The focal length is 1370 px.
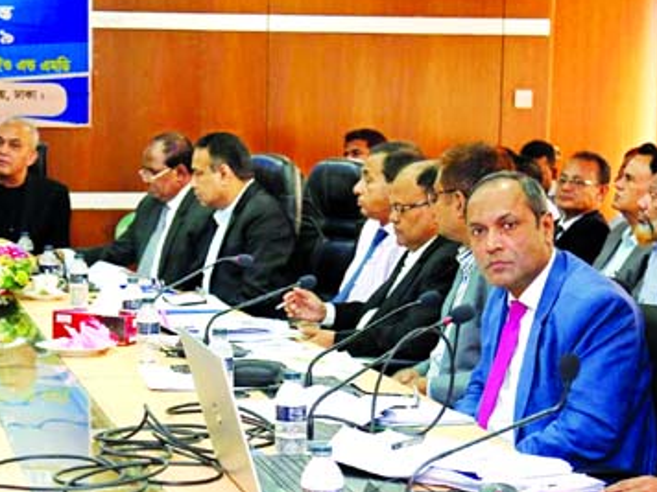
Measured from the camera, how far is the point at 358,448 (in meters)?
2.46

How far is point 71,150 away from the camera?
7.41m

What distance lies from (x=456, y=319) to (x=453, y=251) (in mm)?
1344

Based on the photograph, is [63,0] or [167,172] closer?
[167,172]

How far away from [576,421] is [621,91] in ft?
19.5

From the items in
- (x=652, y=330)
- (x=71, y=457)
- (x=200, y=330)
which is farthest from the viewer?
(x=200, y=330)

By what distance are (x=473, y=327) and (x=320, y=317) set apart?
775mm

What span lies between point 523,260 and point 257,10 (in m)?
4.74

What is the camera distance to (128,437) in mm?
2601

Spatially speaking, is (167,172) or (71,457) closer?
(71,457)

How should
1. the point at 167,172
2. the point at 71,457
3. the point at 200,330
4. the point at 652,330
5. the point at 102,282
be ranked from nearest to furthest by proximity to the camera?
the point at 71,457, the point at 652,330, the point at 200,330, the point at 102,282, the point at 167,172

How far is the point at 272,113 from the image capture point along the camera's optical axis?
25.4 feet

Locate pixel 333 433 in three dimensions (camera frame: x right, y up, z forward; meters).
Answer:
(0.01, -0.37, 2.68)

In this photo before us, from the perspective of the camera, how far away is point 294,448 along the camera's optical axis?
2.49m

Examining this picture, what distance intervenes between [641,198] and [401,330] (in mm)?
1829

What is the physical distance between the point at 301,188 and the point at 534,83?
8.41ft

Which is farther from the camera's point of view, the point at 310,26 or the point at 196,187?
the point at 310,26

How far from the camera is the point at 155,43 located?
24.5 ft

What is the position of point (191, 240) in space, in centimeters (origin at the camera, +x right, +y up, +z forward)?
(-58, 2, 574)

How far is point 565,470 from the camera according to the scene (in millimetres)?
2394

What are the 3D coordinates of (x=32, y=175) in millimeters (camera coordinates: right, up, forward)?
(-1414, 336, 6480)

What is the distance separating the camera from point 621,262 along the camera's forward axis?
537cm

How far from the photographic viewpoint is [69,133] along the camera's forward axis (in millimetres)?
7401
